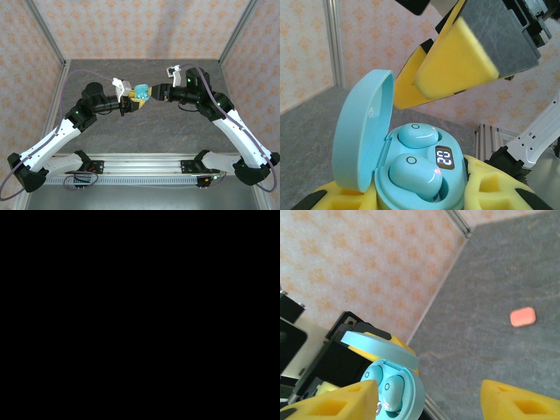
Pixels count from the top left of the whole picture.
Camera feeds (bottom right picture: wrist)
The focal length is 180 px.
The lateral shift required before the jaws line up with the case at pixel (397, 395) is 2.0 centimetres left.
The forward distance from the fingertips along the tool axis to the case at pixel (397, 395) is 1.1 centimetres.
